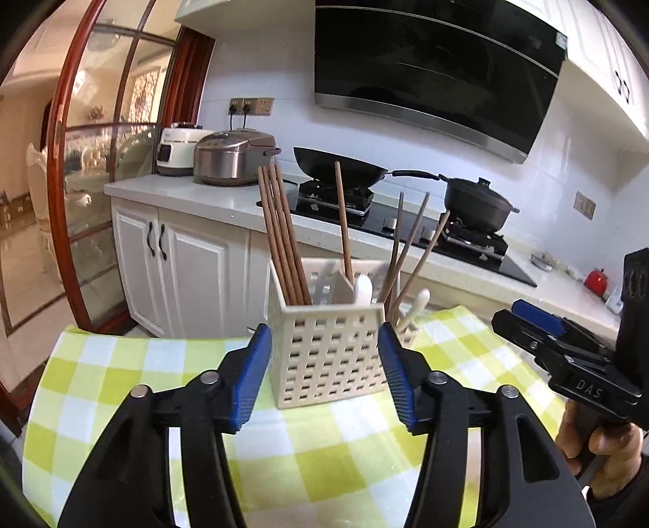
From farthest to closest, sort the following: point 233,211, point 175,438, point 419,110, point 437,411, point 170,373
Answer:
point 419,110
point 233,211
point 170,373
point 175,438
point 437,411

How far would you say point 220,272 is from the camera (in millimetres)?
678

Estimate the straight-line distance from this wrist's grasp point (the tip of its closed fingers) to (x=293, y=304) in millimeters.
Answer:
99

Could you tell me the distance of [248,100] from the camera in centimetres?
98.8

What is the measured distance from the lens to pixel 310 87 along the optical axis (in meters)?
0.911

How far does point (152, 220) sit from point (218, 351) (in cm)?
65.1

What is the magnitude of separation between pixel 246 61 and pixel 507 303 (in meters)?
1.478

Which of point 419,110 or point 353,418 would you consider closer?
point 353,418

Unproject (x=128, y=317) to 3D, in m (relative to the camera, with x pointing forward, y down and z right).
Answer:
(1.047, 0.274, -1.100)

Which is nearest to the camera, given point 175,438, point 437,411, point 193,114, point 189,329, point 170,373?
point 437,411

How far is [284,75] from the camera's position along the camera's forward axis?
910 mm

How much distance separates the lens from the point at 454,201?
665 mm

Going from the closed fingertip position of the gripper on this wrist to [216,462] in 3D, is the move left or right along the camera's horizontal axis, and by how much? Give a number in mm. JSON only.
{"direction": "left", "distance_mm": 28}

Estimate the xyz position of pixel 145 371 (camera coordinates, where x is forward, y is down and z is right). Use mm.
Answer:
(227, 125, -220)

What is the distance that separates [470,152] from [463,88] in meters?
0.299

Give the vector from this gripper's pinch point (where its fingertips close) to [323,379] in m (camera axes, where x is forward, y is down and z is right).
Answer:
(0.097, 0.073, -0.003)

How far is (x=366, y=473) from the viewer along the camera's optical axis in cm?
18.2

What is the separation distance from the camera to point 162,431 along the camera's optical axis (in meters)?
0.060

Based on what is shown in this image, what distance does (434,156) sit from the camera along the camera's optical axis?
2.951 ft

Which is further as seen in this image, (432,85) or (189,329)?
(189,329)

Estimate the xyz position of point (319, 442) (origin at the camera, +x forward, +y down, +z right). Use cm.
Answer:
(21.0, 17.8, -0.8)

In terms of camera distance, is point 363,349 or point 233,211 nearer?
point 363,349

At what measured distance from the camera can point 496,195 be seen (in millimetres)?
591

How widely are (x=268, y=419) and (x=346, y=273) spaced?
0.177m

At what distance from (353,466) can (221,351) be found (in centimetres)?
21.4

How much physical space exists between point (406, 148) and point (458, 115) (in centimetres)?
27.4

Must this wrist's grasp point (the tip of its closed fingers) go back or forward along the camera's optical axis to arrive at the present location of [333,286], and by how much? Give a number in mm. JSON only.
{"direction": "forward", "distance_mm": 135}
